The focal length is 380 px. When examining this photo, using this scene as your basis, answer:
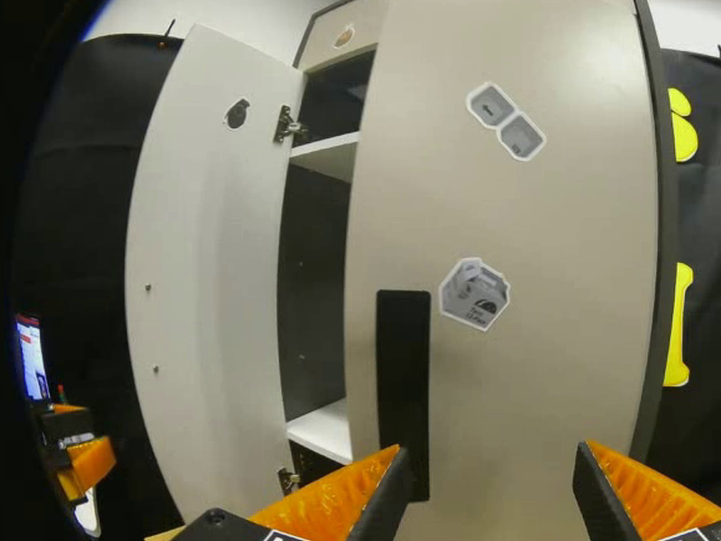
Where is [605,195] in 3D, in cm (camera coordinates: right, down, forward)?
(19.6, -8.0, 26.1)

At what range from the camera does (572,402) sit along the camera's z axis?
0.868ft

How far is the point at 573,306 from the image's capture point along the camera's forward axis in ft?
0.88

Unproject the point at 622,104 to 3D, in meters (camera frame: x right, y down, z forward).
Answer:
(0.218, -0.192, 0.253)

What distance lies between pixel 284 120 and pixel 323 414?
20.68 inches

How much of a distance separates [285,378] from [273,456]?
5.63 inches

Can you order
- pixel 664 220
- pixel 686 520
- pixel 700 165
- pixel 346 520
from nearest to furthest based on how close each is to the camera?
pixel 686 520 → pixel 346 520 → pixel 664 220 → pixel 700 165

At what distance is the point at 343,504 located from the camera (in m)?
0.10

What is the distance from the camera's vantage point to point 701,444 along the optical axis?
526 mm

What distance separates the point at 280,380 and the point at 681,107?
3.704 feet

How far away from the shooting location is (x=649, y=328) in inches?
9.62

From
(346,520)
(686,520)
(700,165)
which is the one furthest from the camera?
(700,165)

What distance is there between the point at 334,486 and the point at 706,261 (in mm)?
904

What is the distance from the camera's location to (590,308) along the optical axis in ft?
0.86

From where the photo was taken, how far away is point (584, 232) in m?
0.27

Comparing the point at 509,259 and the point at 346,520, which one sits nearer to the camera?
the point at 346,520

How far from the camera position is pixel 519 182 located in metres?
0.28

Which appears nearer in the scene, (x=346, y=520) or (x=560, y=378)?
(x=346, y=520)

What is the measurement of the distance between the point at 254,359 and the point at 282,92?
1.483ft

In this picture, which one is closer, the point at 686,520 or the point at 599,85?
the point at 686,520

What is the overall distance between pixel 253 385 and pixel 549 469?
1.320ft

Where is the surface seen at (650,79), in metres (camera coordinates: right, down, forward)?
(0.254, -0.241, 0.240)

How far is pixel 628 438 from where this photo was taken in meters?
0.24
